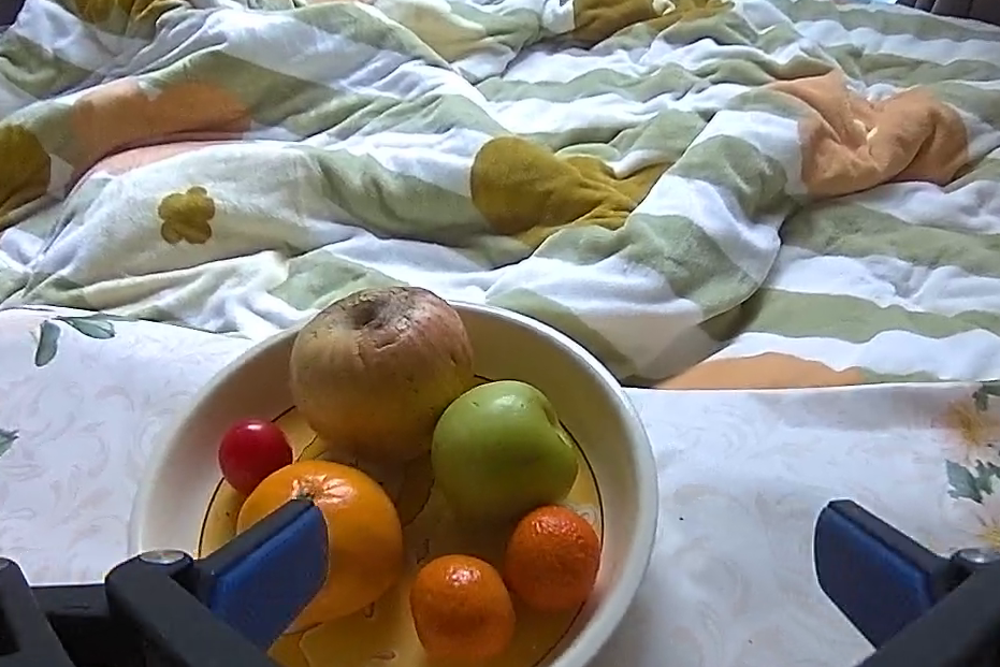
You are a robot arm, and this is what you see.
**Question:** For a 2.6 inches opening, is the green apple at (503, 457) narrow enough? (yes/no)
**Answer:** yes

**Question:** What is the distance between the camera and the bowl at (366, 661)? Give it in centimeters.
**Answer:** ~25.2 centimeters

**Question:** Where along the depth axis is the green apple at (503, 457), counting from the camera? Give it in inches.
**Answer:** ~10.4 inches

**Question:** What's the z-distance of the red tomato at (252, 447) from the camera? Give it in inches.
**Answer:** ~11.4 inches

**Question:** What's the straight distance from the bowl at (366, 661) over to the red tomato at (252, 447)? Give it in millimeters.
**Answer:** ~93 millimeters

